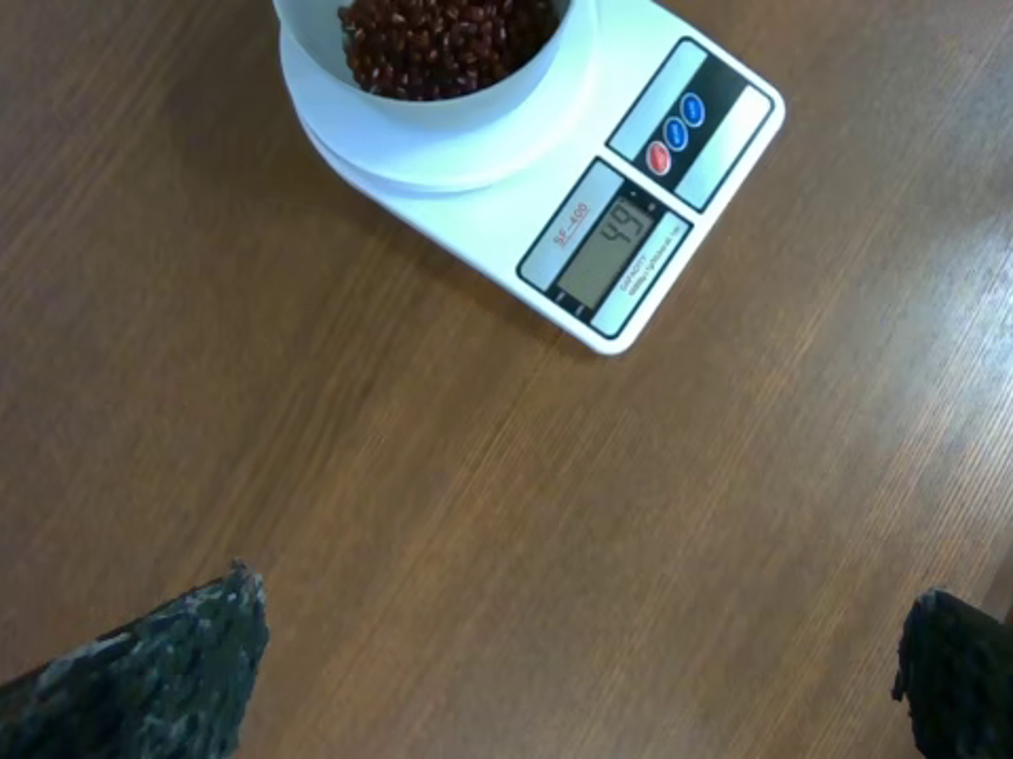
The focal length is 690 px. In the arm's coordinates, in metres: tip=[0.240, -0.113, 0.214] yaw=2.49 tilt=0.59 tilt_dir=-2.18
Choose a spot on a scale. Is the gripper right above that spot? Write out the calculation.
Scale: pixel (572, 188)
Where the gripper would land: (604, 519)
Error right in the picture ≈ -0.015 m
Error up in the picture ≈ 0.151 m
Picture right, in the arm's axes = (cos(yaw), sin(yaw)) = (cos(2.49), sin(2.49)) = (-0.795, 0.606)
Picture up, in the arm's axes = (-sin(yaw), cos(yaw)) = (-0.606, -0.795)
Move = error right × picture right + error up × picture up = -0.015 × (-0.795, 0.606) + 0.151 × (-0.606, -0.795) = (-0.080, -0.129) m
Goal = tip + move = (0.240, -0.113) + (-0.080, -0.129) = (0.160, -0.242) m
Distance to move = √((-0.080)² + (-0.129)²) = 0.152 m
Lined up (within 0.02 m)? 0.152 ≥ 0.02, so no
